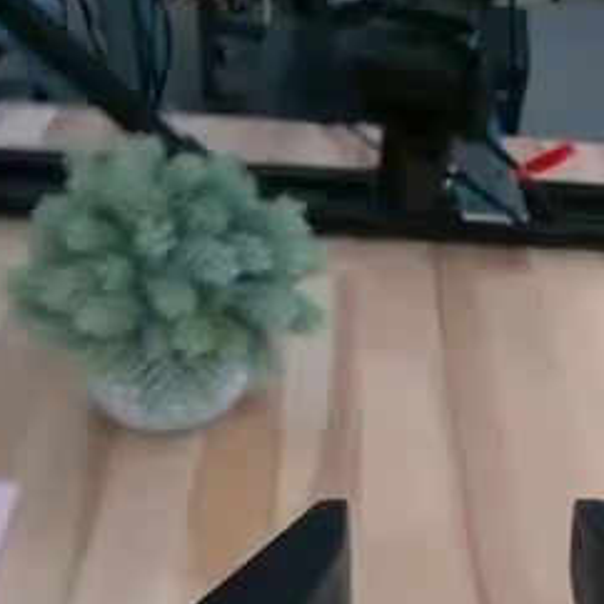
Toward the green fuzzy plant, the grey-and-white patterned pot at pixel (x=165, y=398) must move in the image in this vertical direction: up.
Answer: to be horizontally centred in the photo, the green fuzzy plant moves right.
